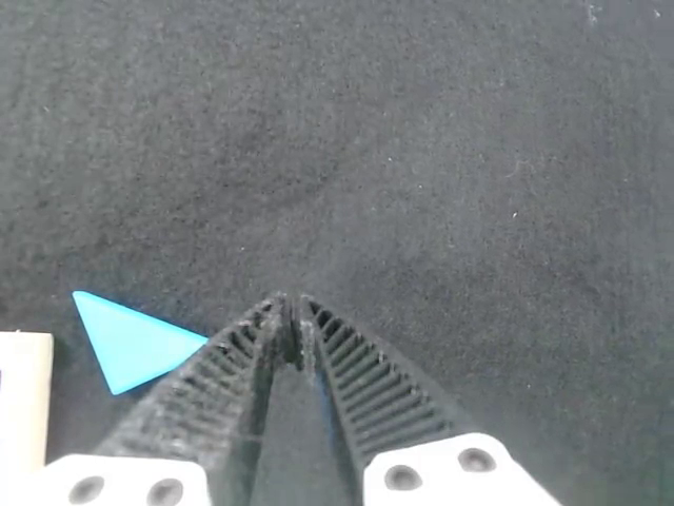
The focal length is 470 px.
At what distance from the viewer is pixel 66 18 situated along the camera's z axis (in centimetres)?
16.7

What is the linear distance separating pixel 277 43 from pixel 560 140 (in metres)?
0.108

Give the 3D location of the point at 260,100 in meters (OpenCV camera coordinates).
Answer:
(-0.031, -0.054, 0.167)

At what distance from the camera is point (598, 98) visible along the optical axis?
176 millimetres

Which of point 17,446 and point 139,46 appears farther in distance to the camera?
point 139,46

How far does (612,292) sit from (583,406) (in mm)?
40

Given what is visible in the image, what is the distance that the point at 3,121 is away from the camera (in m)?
0.161

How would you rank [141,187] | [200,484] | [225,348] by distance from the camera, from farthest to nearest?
[141,187]
[225,348]
[200,484]

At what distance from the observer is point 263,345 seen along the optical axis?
11.0 centimetres

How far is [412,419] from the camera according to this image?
0.292 ft

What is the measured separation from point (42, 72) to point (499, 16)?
0.165 metres

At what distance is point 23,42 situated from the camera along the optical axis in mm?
165

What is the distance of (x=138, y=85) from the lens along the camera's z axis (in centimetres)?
16.5

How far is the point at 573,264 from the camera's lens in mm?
167

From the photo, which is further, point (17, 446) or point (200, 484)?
point (17, 446)

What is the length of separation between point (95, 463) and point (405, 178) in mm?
124

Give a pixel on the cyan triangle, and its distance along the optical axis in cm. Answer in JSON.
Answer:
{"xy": [132, 337], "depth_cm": 15.0}

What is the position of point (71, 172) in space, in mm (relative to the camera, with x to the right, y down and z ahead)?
(-93, -27, 160)
